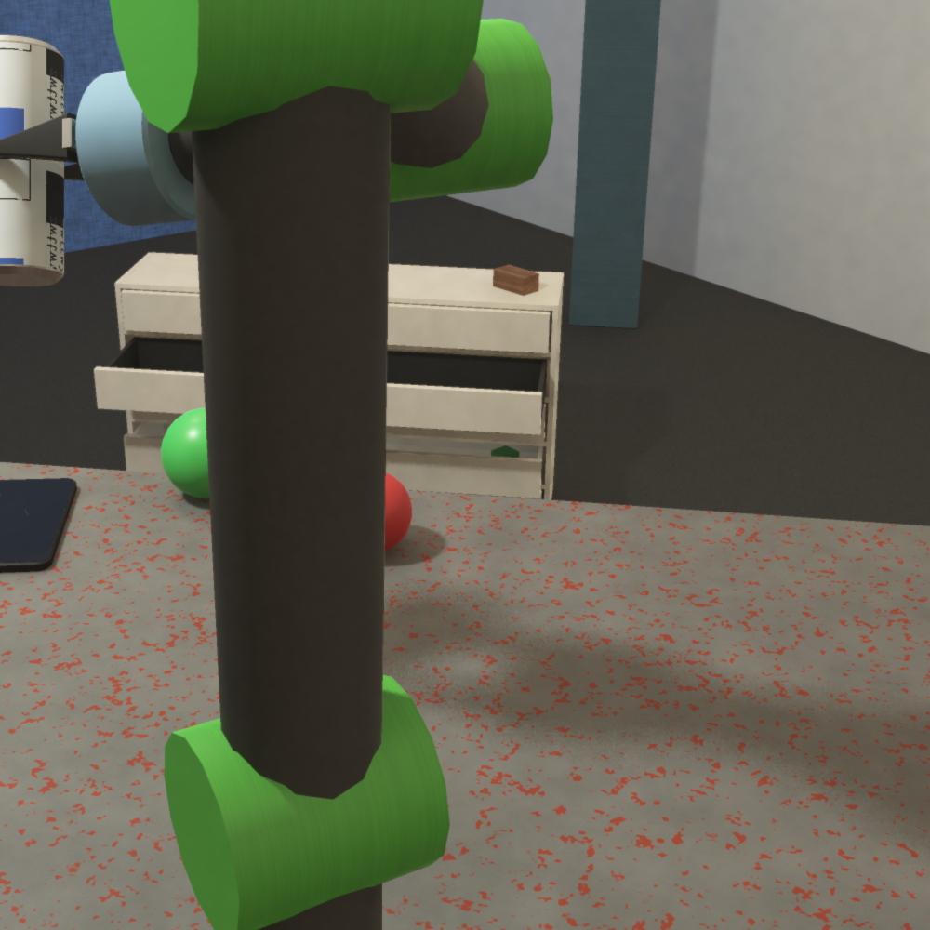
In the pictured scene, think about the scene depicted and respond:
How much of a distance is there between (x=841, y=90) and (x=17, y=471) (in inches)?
113.01

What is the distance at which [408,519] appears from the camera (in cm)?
106.7

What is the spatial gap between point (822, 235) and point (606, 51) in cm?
78.4

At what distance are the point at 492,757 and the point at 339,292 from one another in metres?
0.460

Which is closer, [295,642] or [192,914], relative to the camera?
[295,642]

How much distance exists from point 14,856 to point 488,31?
0.499m

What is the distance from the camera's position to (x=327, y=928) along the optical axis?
0.574m

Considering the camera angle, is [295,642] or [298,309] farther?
[295,642]

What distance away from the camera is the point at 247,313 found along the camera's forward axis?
1.497 feet

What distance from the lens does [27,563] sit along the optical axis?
1.042 meters

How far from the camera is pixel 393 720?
57.1 cm

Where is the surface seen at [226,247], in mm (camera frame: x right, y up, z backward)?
(-76, 69, -451)

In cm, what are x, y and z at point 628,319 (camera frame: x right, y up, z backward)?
(42.4, 37.8, -367.2)

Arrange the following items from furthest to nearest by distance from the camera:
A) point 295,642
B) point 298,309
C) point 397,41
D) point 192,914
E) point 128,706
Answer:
point 128,706
point 192,914
point 295,642
point 298,309
point 397,41

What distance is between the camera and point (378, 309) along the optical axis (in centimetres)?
47.4

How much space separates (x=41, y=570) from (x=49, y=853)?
323 millimetres

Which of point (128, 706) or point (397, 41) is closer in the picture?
point (397, 41)

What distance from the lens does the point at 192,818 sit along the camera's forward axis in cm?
56.8

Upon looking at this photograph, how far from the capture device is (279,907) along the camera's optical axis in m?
0.545

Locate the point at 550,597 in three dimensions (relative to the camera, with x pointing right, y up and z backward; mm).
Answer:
(62, -96, -1025)

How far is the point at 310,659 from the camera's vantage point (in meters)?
0.515

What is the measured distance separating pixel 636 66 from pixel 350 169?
3.123 metres

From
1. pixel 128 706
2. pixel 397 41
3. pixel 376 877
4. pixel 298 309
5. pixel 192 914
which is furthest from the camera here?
pixel 128 706
